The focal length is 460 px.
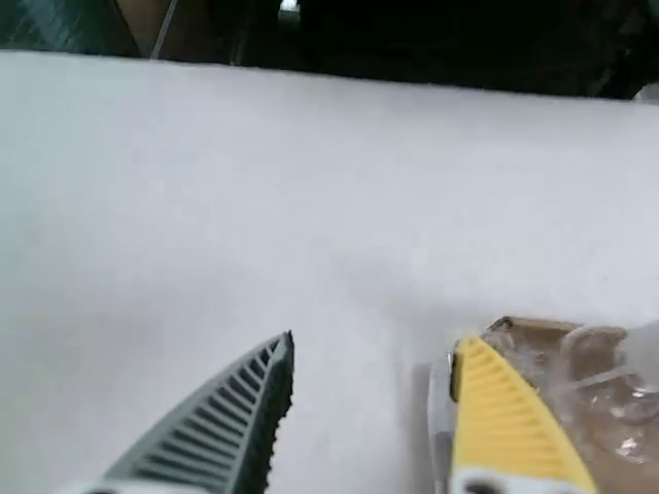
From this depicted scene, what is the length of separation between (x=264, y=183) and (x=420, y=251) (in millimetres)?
113

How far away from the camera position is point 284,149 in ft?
1.071

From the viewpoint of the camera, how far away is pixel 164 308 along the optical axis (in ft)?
0.889

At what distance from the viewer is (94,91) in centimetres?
33.9

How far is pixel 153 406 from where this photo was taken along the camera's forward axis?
24.9cm

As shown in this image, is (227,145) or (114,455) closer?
(114,455)

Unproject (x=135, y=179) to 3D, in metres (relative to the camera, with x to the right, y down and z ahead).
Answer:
(-0.127, -0.045, 0.305)

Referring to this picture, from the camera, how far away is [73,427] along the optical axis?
9.55 inches

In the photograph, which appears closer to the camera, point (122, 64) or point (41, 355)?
point (41, 355)

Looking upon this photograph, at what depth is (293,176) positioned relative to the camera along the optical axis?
31.6 centimetres

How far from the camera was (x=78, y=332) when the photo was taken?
0.263 meters

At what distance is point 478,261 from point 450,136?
102mm

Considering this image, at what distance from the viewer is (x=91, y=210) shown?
0.971 ft

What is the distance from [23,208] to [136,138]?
0.084 meters

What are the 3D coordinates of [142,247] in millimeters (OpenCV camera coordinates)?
(-115, 0, 285)

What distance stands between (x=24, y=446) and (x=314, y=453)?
5.85 inches

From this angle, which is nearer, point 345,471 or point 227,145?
point 345,471

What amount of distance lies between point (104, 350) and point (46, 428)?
0.152 ft

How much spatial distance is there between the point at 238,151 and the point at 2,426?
8.22 inches

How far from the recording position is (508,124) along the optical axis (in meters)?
0.350

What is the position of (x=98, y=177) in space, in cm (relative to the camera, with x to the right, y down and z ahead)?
(-15.2, -4.6, 30.6)
